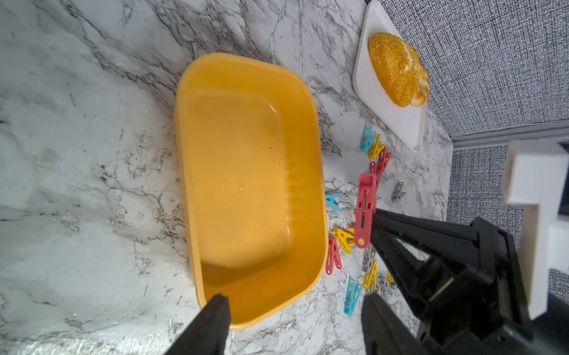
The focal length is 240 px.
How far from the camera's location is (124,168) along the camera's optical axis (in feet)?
0.718

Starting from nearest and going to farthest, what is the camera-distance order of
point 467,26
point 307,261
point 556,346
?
1. point 556,346
2. point 307,261
3. point 467,26

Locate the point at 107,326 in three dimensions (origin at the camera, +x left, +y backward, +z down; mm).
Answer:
(153, -211, 121)

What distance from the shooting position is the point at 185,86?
7.52 inches

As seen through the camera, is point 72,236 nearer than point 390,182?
Yes

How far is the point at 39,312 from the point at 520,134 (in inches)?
42.00

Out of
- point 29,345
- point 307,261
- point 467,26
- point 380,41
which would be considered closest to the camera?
point 29,345

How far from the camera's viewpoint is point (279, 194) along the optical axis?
1.064 feet

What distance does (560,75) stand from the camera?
1.790ft

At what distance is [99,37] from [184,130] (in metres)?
0.116

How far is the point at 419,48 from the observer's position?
22.56 inches

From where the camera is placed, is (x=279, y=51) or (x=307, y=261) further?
(x=279, y=51)

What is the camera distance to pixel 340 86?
41.4 centimetres

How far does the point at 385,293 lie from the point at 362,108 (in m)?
0.360

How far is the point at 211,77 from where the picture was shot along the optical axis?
242 millimetres

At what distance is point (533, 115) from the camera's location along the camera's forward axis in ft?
2.171

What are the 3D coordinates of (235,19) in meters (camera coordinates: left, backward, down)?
(0.060, -0.289, -0.184)

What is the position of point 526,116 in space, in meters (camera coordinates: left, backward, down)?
(-0.718, -0.674, -0.170)

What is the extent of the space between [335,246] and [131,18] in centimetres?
37.3

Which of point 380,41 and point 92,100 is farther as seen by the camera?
point 380,41

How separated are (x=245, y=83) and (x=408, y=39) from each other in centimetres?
50.0

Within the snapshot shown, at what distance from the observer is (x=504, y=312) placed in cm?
12.8

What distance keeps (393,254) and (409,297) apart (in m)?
0.029
